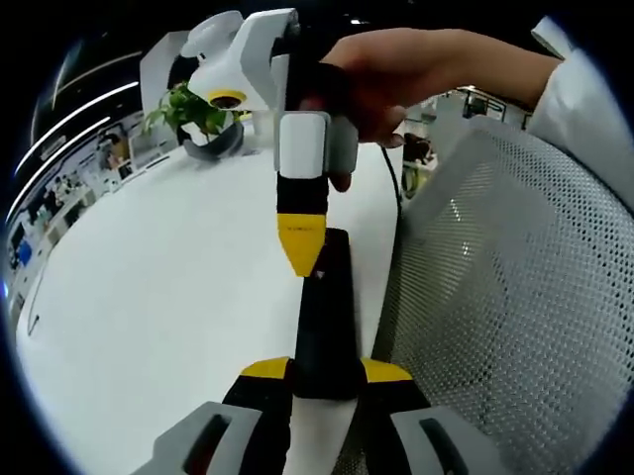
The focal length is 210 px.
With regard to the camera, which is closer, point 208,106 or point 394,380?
point 394,380

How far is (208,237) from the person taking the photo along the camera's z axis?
230mm

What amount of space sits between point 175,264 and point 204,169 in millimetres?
341

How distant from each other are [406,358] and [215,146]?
24.57 inches

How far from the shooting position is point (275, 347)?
0.450ft

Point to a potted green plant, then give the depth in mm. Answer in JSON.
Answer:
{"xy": [203, 115], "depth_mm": 409}

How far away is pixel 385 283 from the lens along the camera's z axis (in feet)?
0.581

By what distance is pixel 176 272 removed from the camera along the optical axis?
7.38 inches

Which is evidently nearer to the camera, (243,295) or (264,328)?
(264,328)

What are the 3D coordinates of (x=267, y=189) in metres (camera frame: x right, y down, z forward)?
(-0.095, -0.103, 0.312)

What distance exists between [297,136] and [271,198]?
23.2 centimetres

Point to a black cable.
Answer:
[395,187]

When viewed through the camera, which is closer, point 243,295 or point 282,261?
point 243,295

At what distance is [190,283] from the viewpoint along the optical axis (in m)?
0.177

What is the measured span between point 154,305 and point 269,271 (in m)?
0.133

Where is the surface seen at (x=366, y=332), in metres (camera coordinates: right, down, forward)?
(0.028, 0.056, 0.144)

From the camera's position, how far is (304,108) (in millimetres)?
69

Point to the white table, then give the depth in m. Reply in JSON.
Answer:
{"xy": [168, 287], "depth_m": 0.172}

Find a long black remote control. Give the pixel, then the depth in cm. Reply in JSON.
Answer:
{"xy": [327, 317], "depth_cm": 13.7}

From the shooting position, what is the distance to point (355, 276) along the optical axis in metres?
0.184

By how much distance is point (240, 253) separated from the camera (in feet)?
0.680
